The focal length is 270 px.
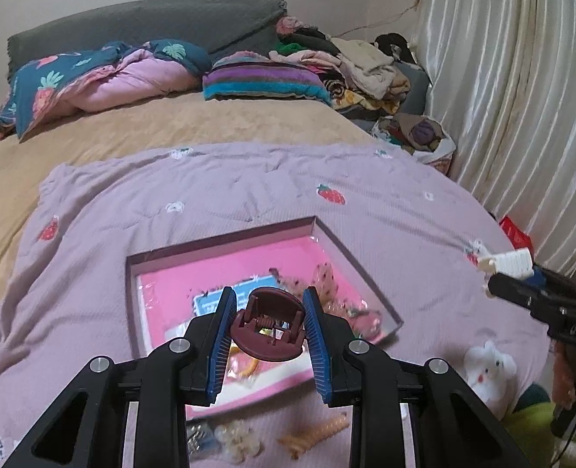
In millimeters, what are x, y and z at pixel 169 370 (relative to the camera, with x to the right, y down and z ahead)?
(-31, 37, 61)

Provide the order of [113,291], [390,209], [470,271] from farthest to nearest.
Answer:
1. [390,209]
2. [470,271]
3. [113,291]

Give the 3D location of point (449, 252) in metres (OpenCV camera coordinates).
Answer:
(0.326, 0.037, 0.471)

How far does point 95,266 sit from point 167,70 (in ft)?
3.420

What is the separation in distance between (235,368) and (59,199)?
48.1cm

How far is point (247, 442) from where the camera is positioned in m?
0.195

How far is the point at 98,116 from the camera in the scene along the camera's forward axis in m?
0.839

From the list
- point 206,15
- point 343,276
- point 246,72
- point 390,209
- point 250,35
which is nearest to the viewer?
point 343,276

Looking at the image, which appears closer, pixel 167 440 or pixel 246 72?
pixel 167 440

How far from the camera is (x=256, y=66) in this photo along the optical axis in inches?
41.67

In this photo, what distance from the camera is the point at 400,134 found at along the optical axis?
4.934 feet

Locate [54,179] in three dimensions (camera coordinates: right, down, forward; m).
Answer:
(-0.540, -0.129, 0.439)

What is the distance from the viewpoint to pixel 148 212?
42.4cm

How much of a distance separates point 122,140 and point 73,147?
0.617 ft

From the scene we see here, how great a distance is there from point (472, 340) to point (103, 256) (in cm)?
57.7

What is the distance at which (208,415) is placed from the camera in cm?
19.5

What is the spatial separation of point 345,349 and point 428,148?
1.729m

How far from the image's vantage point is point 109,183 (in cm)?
46.4

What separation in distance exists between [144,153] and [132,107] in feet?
1.915

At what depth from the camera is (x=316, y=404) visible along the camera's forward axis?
0.250 m

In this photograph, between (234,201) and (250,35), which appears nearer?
(234,201)

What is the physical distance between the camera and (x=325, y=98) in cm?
121.9

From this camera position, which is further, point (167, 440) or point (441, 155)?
point (441, 155)
